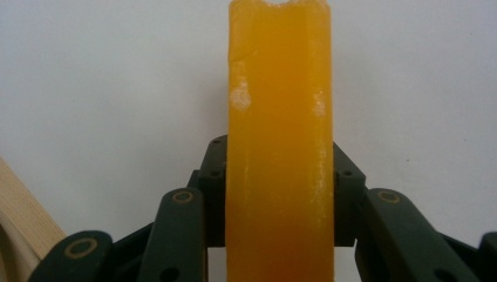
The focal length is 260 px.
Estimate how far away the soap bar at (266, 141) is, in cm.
7.6
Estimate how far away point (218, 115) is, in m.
0.14
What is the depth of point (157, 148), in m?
0.14
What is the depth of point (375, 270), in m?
0.06
